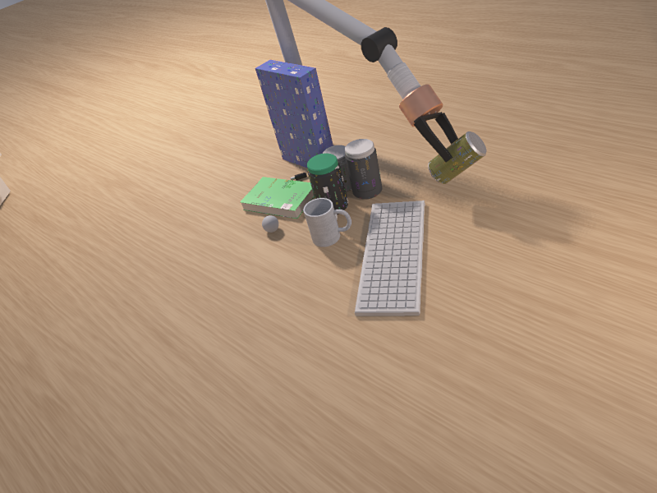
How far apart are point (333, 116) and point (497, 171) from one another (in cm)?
63.0

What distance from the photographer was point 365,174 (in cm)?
128.6

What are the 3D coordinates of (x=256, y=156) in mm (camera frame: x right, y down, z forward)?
(-227, -284, 1628)

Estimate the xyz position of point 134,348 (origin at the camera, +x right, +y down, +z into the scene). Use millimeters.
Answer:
(-419, 220, 1113)

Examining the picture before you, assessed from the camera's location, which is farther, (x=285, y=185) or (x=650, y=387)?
(x=285, y=185)

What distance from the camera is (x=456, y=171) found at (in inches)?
45.96

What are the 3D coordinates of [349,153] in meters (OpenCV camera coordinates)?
(0.051, -0.228, 1.263)

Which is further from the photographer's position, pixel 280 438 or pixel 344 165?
pixel 344 165

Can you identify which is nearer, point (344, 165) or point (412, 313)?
point (412, 313)

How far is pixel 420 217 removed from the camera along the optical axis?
1224 mm

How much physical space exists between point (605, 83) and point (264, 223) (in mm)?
1095

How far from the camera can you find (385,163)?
1449mm

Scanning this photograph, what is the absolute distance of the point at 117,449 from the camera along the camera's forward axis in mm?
934

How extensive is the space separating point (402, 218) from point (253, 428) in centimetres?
58.7

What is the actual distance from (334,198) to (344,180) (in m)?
0.096

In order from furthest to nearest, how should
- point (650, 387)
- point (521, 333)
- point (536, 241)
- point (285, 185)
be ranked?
point (285, 185) → point (536, 241) → point (521, 333) → point (650, 387)

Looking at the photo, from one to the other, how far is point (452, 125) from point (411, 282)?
0.660 meters

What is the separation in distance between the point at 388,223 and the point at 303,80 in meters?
0.422

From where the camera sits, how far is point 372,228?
4.022ft

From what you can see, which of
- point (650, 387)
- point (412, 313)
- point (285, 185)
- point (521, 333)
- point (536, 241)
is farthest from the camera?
point (285, 185)

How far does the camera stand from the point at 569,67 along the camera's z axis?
1645 mm

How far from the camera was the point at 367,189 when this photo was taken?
131.5cm

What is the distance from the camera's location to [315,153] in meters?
1.438
